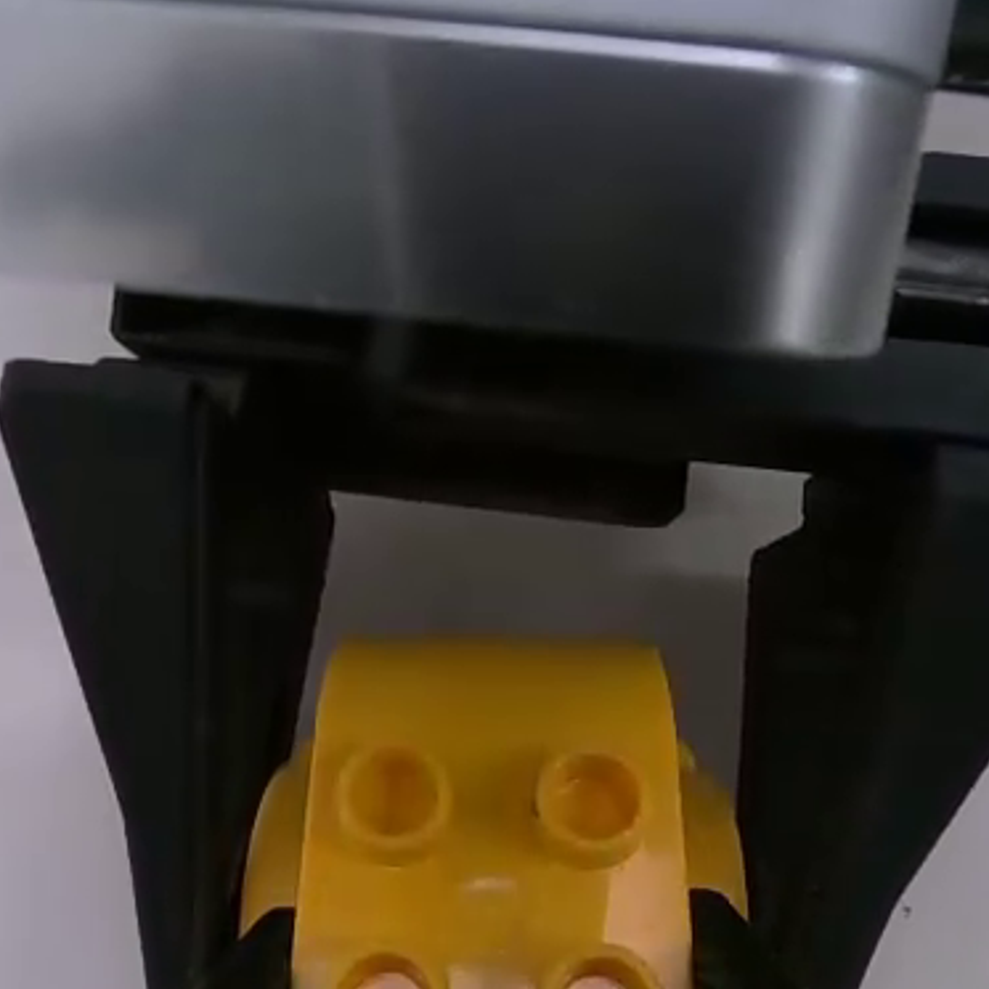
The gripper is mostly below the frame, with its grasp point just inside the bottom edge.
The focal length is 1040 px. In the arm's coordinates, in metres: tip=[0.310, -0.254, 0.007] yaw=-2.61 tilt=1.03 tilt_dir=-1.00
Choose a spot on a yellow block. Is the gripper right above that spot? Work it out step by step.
Yellow block: pixel (491, 844)
Spot straight below the gripper: (492, 961)
Offset right in the picture ≈ 0.002 m
Offset up in the picture ≈ 0.007 m
Picture right, in the arm's axes = (cos(yaw), sin(yaw)) = (cos(-2.61), sin(-2.61)) = (-0.862, -0.507)
Picture up, in the arm's axes = (-sin(yaw), cos(yaw)) = (0.507, -0.862)
Move = offset right × picture right + offset up × picture up = 0.002 × (-0.862, -0.507) + 0.007 × (0.507, -0.862) = (0.002, -0.007) m
New position = tip + move = (0.310, -0.254) + (0.002, -0.007) = (0.312, -0.261) m
Length of the move = √(0.002² + (-0.007)²) = 0.007 m
Lined up (within 0.02 m)? 0.007 < 0.02, so yes
